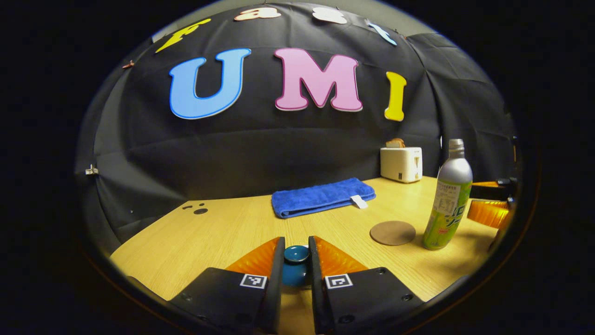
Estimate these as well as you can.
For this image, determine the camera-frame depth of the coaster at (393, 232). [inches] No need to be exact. 8 inches
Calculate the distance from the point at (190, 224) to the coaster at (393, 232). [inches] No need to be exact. 19 inches
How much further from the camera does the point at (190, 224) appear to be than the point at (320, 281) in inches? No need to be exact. 10 inches
